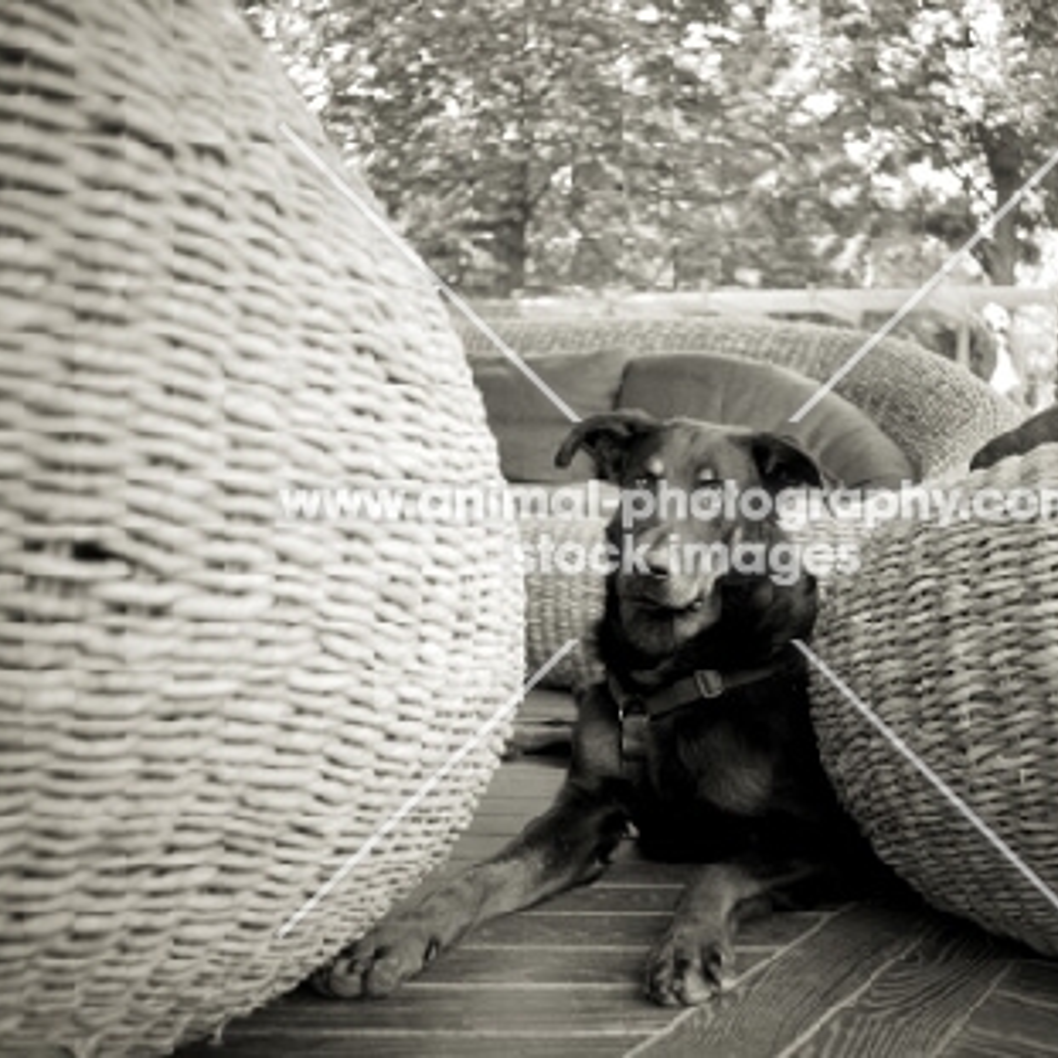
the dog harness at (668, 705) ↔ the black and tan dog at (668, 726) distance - 21mm
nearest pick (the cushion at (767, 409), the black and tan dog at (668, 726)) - the black and tan dog
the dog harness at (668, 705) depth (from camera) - 1595mm
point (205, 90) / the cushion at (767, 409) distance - 1709mm
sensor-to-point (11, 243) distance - 898mm
